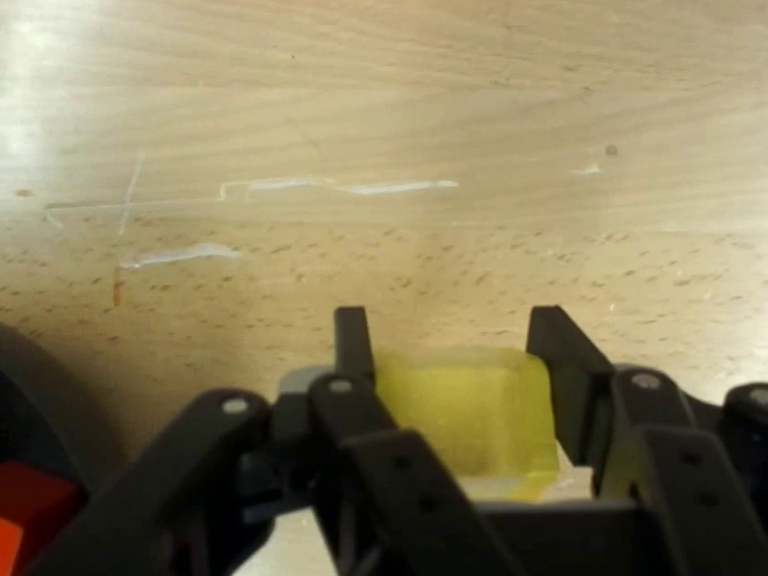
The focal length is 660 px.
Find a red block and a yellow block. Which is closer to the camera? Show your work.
Red block: pixel (2, 515), depth ≈ 19.9 cm
Yellow block: pixel (467, 394), depth ≈ 15.0 cm
Compare the depths: 15.0 < 19.9
Answer: yellow block
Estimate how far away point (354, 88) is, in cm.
21.2
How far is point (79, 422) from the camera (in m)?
0.190
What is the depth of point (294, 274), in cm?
22.1
